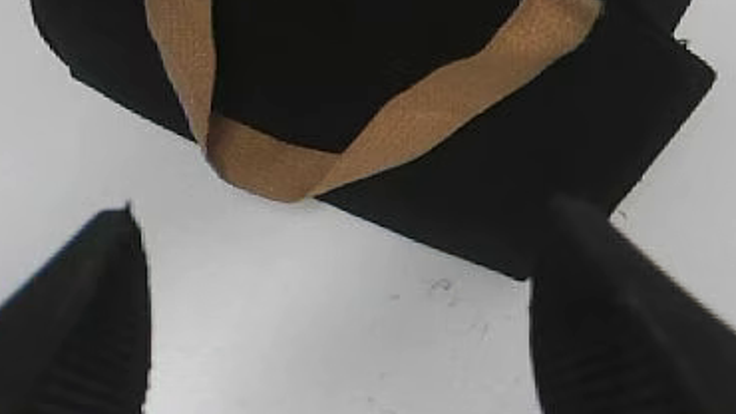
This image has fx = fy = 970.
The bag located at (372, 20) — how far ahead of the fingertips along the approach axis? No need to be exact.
0.20m from the fingertips.
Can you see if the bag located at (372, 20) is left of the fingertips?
No
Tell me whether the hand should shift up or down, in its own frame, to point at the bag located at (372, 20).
It's down.
